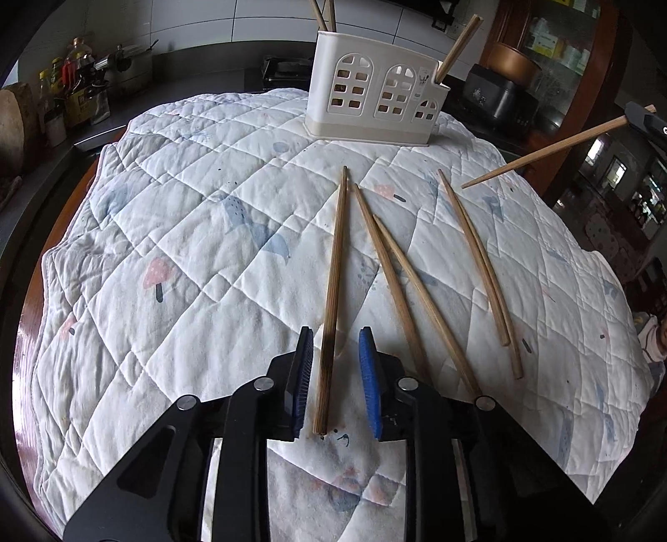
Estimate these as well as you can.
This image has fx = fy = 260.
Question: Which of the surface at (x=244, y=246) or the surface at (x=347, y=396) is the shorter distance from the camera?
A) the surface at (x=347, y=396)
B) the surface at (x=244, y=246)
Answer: A

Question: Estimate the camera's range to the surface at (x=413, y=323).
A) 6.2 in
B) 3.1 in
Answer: A

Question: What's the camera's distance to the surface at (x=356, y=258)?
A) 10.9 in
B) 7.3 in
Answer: B

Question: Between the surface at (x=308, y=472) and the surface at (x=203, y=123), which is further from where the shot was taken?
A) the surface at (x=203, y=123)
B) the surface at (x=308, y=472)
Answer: A

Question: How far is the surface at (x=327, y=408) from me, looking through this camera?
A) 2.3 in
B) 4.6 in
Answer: B

